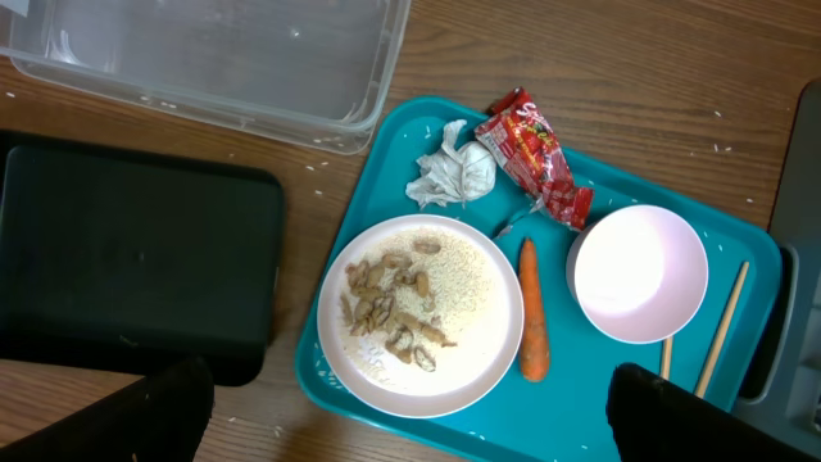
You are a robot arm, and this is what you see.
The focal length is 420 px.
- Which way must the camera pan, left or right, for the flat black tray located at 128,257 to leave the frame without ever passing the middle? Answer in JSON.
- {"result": "right"}
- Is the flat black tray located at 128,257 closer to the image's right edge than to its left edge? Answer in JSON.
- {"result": "no"}
